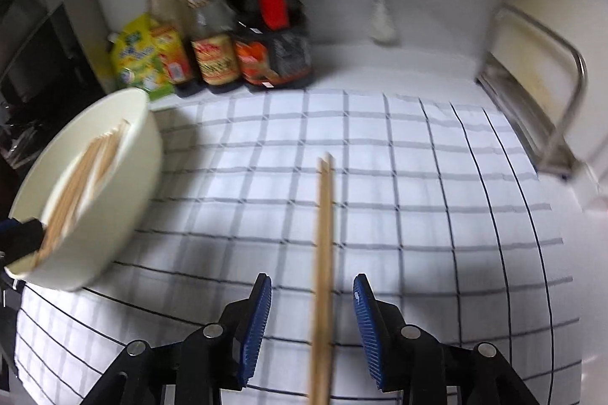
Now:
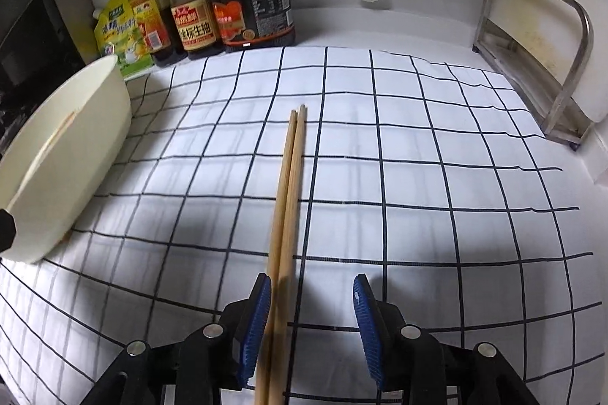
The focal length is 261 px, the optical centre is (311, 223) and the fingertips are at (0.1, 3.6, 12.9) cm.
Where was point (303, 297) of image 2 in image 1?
[341, 323]
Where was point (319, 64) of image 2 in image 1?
[339, 109]
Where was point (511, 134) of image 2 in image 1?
[506, 174]
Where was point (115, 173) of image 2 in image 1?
[154, 210]
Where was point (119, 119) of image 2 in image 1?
[151, 152]
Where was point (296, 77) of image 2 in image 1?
[320, 125]
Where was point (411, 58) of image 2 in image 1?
[421, 103]
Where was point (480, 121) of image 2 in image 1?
[480, 164]
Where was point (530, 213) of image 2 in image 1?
[519, 250]
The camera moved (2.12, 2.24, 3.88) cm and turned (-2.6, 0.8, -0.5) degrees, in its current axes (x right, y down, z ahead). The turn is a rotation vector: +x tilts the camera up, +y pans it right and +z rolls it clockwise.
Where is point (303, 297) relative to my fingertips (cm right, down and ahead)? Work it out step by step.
In image 1: (341, 323)
Lens distortion: small
Without the rotation = (341, 323) rotated by (2.6, -0.8, 0.5) degrees = (336, 310)
Parallax in x = 336 - 303 = 33 px
Pixels from centre = 336 - 311 = 25 px
Depth = (focal length × move right - pixels from centre × move ahead) / parallax = (261 × 2.12 - 25 × 3.88) / 33 = (553.32 - 97) / 33 = 456.32 / 33 = 13.8 cm
Right of the camera ≈ -0.4 cm
Down from the camera ≈ 4.1 cm
From the fingertips = (right, down, depth) - fingertips = (-0.4, 4.1, 13.8) - (0.1, 3.6, 12.9) = (-0.5, 0.5, 0.9) cm
Between the fingers? maybe
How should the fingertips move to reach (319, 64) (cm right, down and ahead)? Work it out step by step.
In image 1: (339, 109)
Lens distortion: too large to triangulate
Depth by eye ≈ 22.6 cm
Right of the camera ≈ 0.8 cm
Down from the camera ≈ -15.9 cm
From the fingertips = (right, down, depth) - fingertips = (0.8, -15.9, 22.6) - (0.1, 3.6, 12.9) = (0.7, -19.5, 9.7) cm
Between the fingers? no
